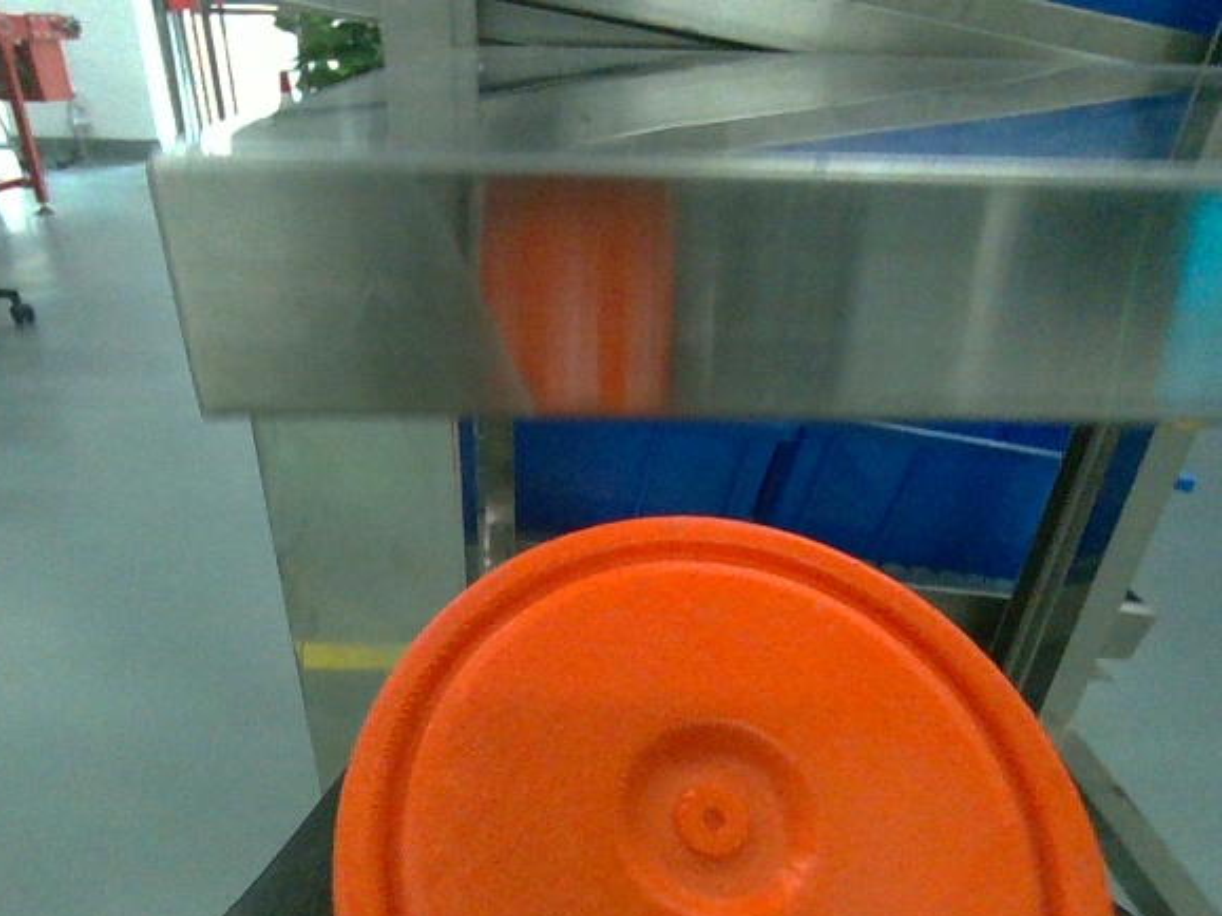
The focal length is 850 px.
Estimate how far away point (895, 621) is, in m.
0.07
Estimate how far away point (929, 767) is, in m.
0.06
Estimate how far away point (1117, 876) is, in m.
0.78
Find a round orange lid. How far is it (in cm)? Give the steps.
Location: (689, 765)
Endpoints: (353, 766), (1060, 766)
Span in pixels = 1060 − 353 = 707 px
Actual span ≈ 5.3 cm
Distance from the camera = focal length × actual span ÷ span in pixels = 850 × 5.3 ÷ 707 = 6.4 cm
